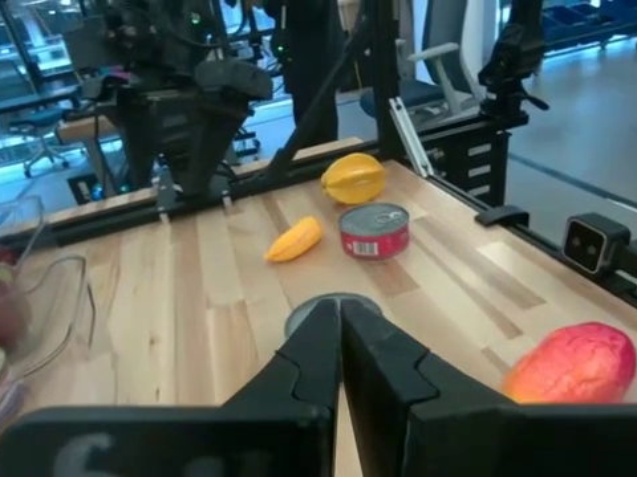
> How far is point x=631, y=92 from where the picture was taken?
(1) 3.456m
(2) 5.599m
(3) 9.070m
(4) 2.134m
(1) 3.456m
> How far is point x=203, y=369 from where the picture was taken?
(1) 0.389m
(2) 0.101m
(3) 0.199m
(1) 0.389m
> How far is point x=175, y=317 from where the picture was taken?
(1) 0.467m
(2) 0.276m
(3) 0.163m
(1) 0.467m
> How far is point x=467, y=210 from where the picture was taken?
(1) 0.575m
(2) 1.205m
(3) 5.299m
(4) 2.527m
(1) 0.575m
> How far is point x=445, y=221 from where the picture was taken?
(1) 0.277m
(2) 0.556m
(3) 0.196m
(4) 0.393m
(2) 0.556m
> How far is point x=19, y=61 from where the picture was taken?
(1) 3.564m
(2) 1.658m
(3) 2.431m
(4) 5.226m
(1) 3.564m
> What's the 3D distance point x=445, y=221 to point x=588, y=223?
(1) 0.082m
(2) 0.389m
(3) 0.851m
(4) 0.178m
(4) 0.178m
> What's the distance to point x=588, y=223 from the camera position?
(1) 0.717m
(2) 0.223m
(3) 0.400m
(3) 0.400m
